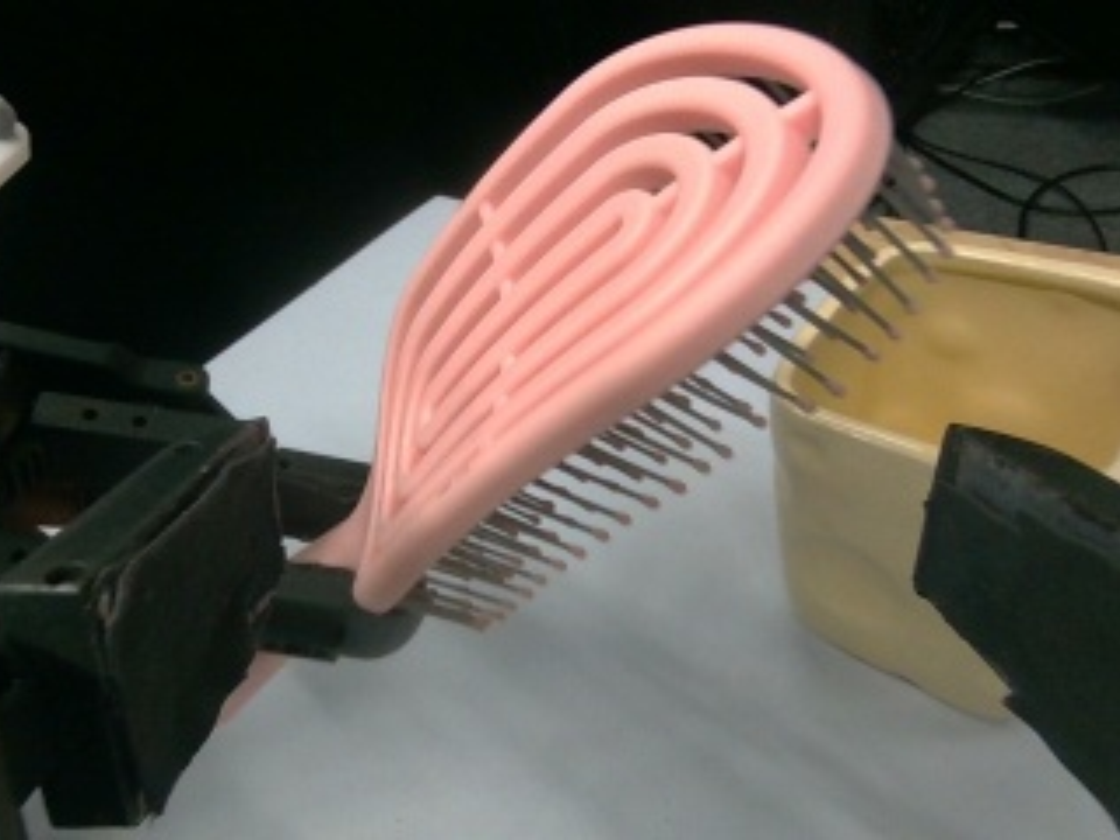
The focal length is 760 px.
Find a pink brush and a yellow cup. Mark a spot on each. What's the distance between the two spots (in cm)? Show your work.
Pink brush: pixel (677, 194), depth ≈ 10.0 cm
Yellow cup: pixel (1048, 351), depth ≈ 21.5 cm
Offset across the image ≈ 13.0 cm
Depth offset = 21.5 - 10.0 = 11.5 cm
Straight-line distance = sqrt(offset across the image^2 + depth offset^2) = sqrt(13.0^2 + 11.5^2) = 17.4 cm
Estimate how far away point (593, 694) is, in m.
0.269
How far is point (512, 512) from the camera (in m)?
0.126
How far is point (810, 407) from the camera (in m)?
0.188
